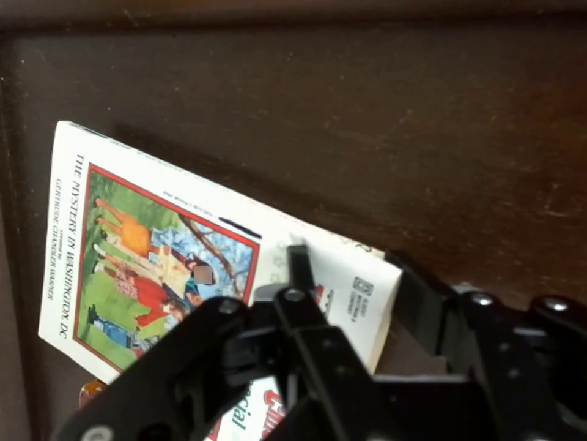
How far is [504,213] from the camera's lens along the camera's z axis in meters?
0.159

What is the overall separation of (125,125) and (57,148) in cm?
3.7

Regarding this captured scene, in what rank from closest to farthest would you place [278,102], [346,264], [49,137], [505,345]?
[505,345] < [346,264] < [278,102] < [49,137]

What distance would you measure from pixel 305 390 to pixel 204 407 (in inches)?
0.88

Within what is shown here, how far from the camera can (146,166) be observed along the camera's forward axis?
20.5 centimetres

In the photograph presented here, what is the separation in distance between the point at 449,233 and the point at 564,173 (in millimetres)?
41

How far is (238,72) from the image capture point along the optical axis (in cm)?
19.8

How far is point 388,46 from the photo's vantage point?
0.165m

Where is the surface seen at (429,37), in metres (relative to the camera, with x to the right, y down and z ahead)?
(0.047, -0.063, 0.158)

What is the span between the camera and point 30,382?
0.348 meters

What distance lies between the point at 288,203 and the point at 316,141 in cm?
3.0

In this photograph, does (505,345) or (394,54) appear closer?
(505,345)

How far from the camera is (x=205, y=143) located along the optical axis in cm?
21.5

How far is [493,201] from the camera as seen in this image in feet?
0.524

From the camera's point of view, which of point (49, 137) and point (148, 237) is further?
point (49, 137)

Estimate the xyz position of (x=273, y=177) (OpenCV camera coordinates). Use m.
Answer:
(-0.009, -0.019, 0.201)

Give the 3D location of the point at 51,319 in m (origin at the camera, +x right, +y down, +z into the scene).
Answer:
(-0.142, 0.058, 0.255)

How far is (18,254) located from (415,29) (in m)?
0.306

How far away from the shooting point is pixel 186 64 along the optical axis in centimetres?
21.1

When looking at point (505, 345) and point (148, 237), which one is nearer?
point (505, 345)

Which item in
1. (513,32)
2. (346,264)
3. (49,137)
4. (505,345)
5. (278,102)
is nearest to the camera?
(505,345)

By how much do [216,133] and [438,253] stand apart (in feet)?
0.368

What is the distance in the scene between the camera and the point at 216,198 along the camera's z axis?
192 mm
